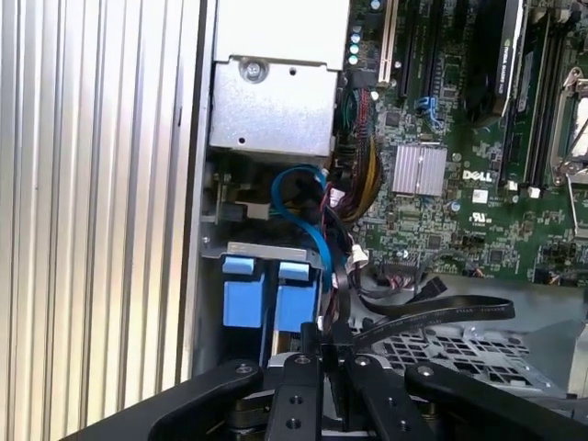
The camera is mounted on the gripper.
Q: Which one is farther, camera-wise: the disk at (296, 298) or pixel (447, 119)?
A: Pixel (447, 119) sits farther back.
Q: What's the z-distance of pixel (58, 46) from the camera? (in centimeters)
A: Depth: 34.9 cm.
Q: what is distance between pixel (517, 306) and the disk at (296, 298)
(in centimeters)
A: Close to 26.1 cm.
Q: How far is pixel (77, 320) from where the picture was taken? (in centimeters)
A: Estimated at 37.1 cm.
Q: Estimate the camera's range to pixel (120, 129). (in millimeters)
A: I'd say 354 mm.
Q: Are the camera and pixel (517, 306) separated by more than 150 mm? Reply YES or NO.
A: YES
